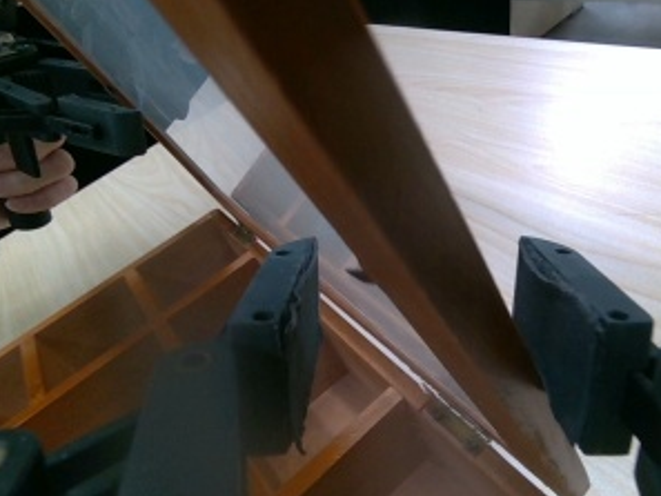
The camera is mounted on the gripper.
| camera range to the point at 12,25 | 11.6 inches |
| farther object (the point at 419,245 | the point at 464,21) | the point at 464,21 |
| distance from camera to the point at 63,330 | 11.1 inches |
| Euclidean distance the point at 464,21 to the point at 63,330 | 53.6 inches |
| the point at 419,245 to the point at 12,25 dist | 13.0 inches |
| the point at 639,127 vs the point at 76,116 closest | the point at 76,116 |
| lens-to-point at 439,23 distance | 50.6 inches |
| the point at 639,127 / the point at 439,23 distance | 43.7 inches |
